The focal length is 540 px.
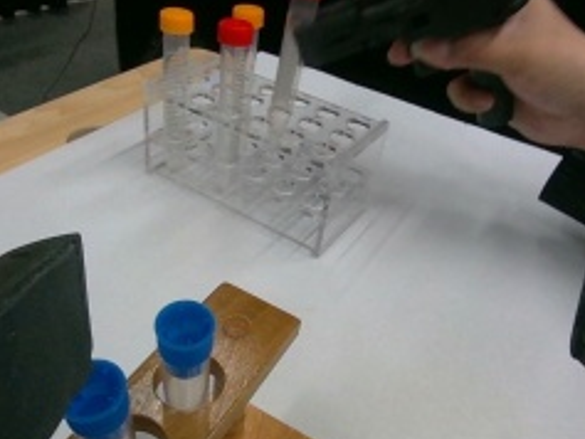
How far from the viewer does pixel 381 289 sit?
0.344 metres

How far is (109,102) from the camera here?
0.536m

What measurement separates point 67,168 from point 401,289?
0.259 m

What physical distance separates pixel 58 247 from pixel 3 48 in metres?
2.296

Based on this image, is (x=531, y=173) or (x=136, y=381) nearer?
(x=136, y=381)

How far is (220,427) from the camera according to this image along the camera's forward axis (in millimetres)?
163

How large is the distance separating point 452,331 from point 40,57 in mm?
2077

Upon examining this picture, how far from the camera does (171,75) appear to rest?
1.203 ft

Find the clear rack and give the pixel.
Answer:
(275, 173)

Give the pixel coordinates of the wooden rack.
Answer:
(228,437)

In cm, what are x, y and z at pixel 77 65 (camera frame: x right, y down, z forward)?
(-79.7, -57.2, 198.8)

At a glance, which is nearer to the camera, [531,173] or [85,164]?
[85,164]

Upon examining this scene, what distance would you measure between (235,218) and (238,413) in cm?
21.9

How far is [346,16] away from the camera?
1.048 ft

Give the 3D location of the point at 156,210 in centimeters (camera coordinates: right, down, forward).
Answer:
(-9.6, -0.6, 37.6)

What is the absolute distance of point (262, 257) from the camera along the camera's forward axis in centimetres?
35.3

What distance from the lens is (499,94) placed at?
1.112 ft

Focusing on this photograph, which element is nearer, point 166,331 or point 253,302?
point 166,331

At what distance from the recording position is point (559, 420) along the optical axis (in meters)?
0.282
